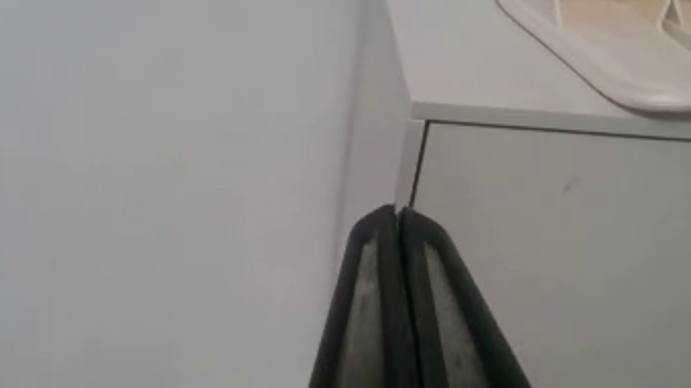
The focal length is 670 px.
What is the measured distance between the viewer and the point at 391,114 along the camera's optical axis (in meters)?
0.41

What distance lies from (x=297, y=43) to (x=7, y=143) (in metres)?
0.32

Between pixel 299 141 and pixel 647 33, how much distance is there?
36.8 centimetres

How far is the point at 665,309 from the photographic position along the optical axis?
1.494ft

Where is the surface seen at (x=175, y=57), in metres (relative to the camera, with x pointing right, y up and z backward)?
(-0.165, 0.130, -0.651)

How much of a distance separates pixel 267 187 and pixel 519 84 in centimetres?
40.2

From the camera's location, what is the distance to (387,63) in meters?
0.44

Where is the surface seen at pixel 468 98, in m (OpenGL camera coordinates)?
(0.064, 0.050, -0.354)

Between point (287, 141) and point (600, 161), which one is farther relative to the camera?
point (287, 141)

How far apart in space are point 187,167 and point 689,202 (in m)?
0.49

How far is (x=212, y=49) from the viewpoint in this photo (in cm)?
65.0

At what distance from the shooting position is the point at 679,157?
383mm

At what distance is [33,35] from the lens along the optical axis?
0.63m

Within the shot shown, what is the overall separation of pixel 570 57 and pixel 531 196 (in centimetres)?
8.8

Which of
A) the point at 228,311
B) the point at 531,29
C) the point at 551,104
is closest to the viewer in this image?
the point at 551,104

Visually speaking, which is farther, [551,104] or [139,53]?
[139,53]

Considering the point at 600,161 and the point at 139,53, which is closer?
the point at 600,161

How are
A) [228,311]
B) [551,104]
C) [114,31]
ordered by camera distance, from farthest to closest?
[228,311], [114,31], [551,104]

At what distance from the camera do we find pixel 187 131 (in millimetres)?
693

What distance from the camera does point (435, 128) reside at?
0.36m

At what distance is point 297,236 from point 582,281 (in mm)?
401

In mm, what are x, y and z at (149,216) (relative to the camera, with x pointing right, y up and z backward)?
(-223, -26, -748)

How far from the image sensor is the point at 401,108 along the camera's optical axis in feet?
1.22
